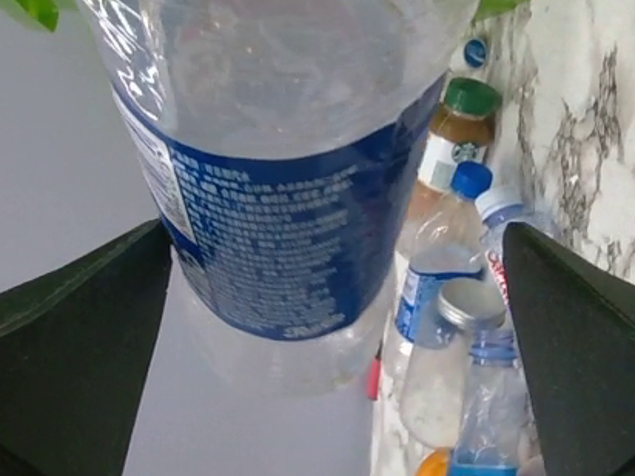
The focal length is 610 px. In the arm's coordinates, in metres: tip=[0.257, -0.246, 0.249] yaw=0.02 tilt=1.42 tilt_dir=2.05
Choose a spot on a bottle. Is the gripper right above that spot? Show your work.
Bottle: at (484, 467)
Spot straight below the gripper: right of the image
Error right in the image ~ -0.215 m
Error up in the image ~ -0.122 m
Image right, in the arm's axes = (cos(yaw), sin(yaw)) = (cos(0.02), sin(0.02)) = (1.000, 0.020)
Image up, in the arm's axes = (-sin(yaw), cos(yaw)) = (-0.020, 1.000)
Move = error right * image right + error up * image up = -0.215 * (1.000, 0.020) + (-0.122) * (-0.020, 1.000) = (-0.213, -0.126) m
Target = tip + move = (0.257, -0.246) + (-0.213, -0.126) = (0.044, -0.372) m
Length of the move = sqrt((-0.213)**2 + (-0.126)**2) = 0.247 m
Lined up (within 0.02 m)? 0.247 >= 0.02, so no
